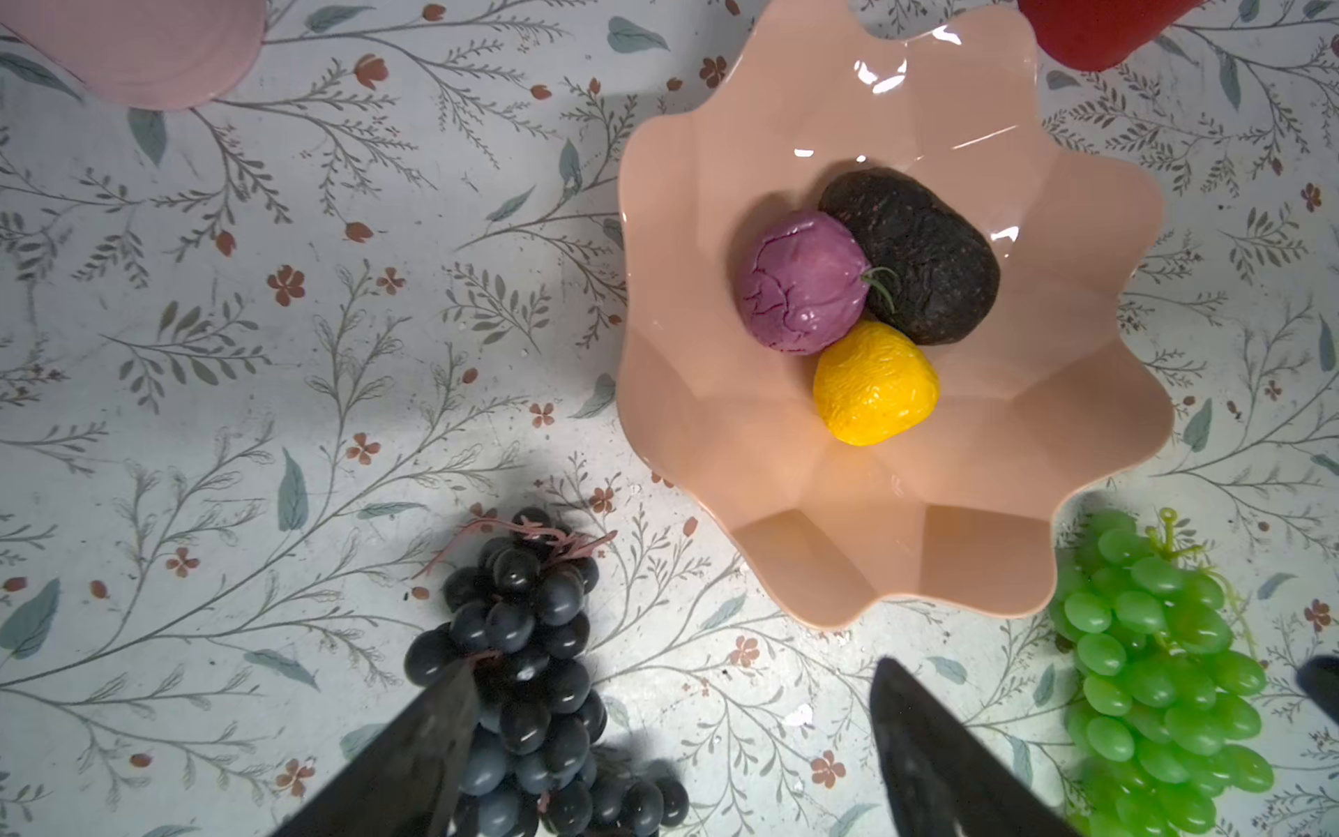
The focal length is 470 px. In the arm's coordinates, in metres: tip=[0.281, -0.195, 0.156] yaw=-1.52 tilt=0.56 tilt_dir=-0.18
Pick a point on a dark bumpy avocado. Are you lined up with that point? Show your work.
Dark bumpy avocado: pixel (941, 277)
Where the gripper would land: (624, 550)
Error right in the picture ≈ 0.132 m
Error up in the picture ≈ 0.114 m
Picture right, in the arm's axes = (cos(yaw), sin(yaw)) = (cos(-1.52), sin(-1.52)) = (0.051, -0.999)
Picture up, in the arm's axes = (-sin(yaw), cos(yaw)) = (0.999, 0.051)
Move = error right · picture right + error up · picture up = 0.132 · (0.051, -0.999) + 0.114 · (0.999, 0.051) = (0.121, -0.126) m
Target = tip + move = (0.281, -0.195) + (0.121, -0.126) = (0.402, -0.321) m
Length of the move = √(0.121² + (-0.126)²) = 0.175 m
Lined up (within 0.02 m)? 0.175 ≥ 0.02, so no
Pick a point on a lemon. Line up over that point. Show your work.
Lemon: pixel (876, 381)
Where the gripper would land: (624, 550)
Error right in the picture ≈ 0.104 m
Error up in the picture ≈ 0.073 m
Picture right, in the arm's axes = (cos(yaw), sin(yaw)) = (cos(-1.52), sin(-1.52)) = (0.051, -0.999)
Picture up, in the arm's axes = (-sin(yaw), cos(yaw)) = (0.999, 0.051)
Move = error right · picture right + error up · picture up = 0.104 · (0.051, -0.999) + 0.073 · (0.999, 0.051) = (0.078, -0.100) m
Target = tip + move = (0.281, -0.195) + (0.078, -0.100) = (0.359, -0.295) m
Length of the move = √(0.078² + (-0.100)²) = 0.127 m
Lined up before moving (within 0.02 m)? 0.127 ≥ 0.02, so no
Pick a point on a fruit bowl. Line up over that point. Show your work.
Fruit bowl: pixel (918, 515)
Where the gripper would land: (624, 550)
Error right in the picture ≈ 0.140 m
Error up in the picture ≈ 0.016 m
Picture right, in the arm's axes = (cos(yaw), sin(yaw)) = (cos(-1.52), sin(-1.52)) = (0.051, -0.999)
Picture up, in the arm's axes = (-sin(yaw), cos(yaw)) = (0.999, 0.051)
Move = error right · picture right + error up · picture up = 0.140 · (0.051, -0.999) + 0.016 · (0.999, 0.051) = (0.023, -0.139) m
Target = tip + move = (0.281, -0.195) + (0.023, -0.139) = (0.304, -0.334) m
Length of the move = √(0.023² + (-0.139)²) = 0.141 m
Lined up before moving (within 0.02 m)? 0.141 ≥ 0.02, so no
